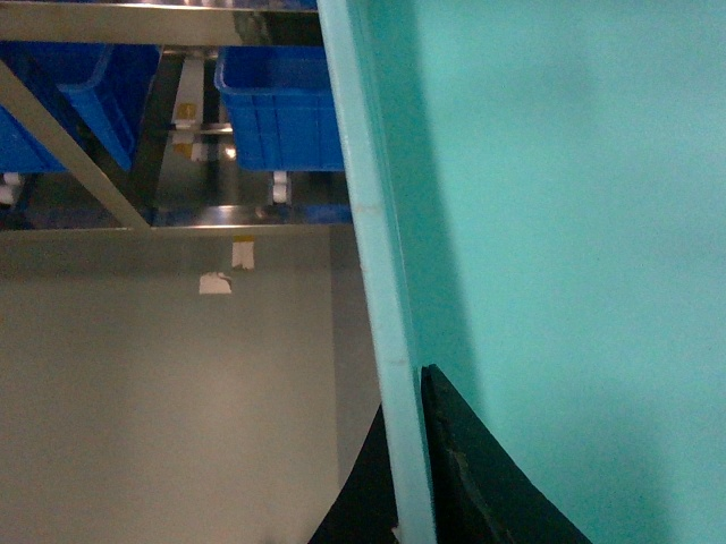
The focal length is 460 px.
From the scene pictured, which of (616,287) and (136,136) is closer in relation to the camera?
(616,287)

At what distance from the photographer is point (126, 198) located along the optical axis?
0.650 meters

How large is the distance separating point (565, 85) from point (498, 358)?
0.101m

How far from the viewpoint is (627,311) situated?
0.152 m

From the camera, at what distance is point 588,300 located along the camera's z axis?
152mm

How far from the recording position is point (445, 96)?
0.534ft

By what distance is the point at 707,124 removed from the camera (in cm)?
16.3

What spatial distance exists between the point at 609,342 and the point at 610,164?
6.2cm

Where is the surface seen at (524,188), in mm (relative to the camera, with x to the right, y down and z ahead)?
(53, -32, 158)

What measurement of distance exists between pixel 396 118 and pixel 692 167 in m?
0.105

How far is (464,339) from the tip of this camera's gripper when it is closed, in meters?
0.053

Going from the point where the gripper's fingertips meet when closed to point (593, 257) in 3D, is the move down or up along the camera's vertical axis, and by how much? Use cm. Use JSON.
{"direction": "up", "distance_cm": 3.0}

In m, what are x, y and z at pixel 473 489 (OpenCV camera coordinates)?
(0.015, 0.030, 0.065)

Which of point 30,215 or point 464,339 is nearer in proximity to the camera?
point 464,339

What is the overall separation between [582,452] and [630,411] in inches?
0.82

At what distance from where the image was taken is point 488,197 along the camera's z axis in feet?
0.516

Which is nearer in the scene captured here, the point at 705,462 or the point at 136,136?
the point at 705,462

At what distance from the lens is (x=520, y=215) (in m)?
0.156

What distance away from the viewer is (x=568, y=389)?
0.147m

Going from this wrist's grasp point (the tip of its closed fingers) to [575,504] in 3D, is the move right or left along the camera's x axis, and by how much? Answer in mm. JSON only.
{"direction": "right", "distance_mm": 55}

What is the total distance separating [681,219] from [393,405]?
141 millimetres

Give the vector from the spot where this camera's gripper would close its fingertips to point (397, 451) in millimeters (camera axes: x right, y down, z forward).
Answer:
(-5, 3, -31)

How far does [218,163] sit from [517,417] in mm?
1065

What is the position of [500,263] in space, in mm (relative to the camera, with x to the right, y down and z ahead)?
(44, -6, 154)

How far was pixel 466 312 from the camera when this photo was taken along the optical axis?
0.493ft
